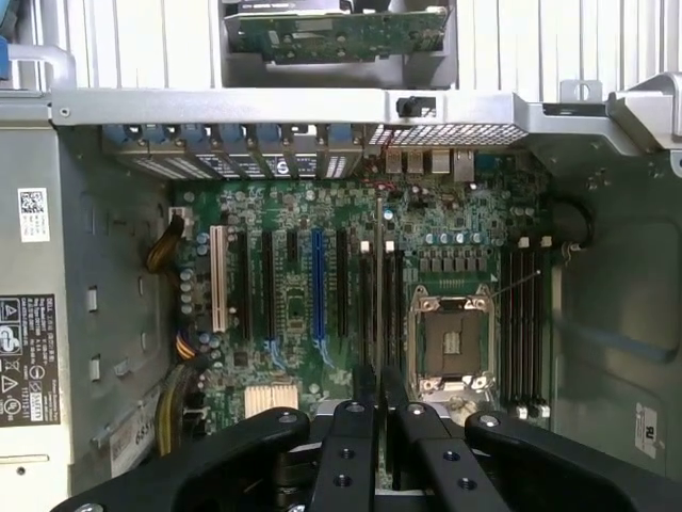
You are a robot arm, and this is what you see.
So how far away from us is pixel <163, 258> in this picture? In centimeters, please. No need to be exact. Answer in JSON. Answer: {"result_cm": 29}
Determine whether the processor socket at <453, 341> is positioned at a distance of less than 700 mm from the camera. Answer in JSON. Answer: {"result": true}
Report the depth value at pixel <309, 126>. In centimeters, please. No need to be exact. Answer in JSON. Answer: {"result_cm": 22}
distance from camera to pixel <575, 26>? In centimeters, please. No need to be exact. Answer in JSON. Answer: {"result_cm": 39}
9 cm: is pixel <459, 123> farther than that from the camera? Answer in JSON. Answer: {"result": true}
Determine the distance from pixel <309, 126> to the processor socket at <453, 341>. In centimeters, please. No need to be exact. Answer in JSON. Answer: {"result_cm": 24}
